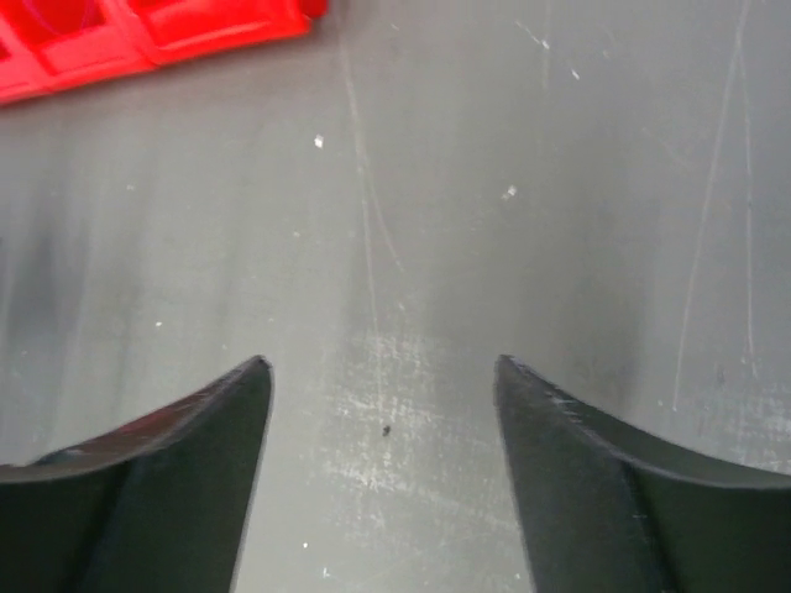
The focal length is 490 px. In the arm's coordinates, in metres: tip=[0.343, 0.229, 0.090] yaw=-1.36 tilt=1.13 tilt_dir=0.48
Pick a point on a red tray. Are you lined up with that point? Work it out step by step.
Red tray: pixel (58, 43)
Where the gripper would land if lowered vertically: (468, 374)
Gap right in the picture ≈ -0.259 m
Gap up in the picture ≈ 0.221 m
Picture right, in the arm's axes = (cos(yaw), sin(yaw)) = (cos(-1.36), sin(-1.36)) = (0.209, -0.978)
Picture up, in the arm's axes = (-sin(yaw), cos(yaw)) = (0.978, 0.209)
Move = gap right × picture right + gap up × picture up = -0.259 × (0.209, -0.978) + 0.221 × (0.978, 0.209) = (0.162, 0.299) m
New position = tip + move = (0.343, 0.229) + (0.162, 0.299) = (0.505, 0.528) m
Length of the move = √(0.162² + 0.299²) = 0.340 m
Lined up (within 0.02 m)? 0.340 ≥ 0.02, so no
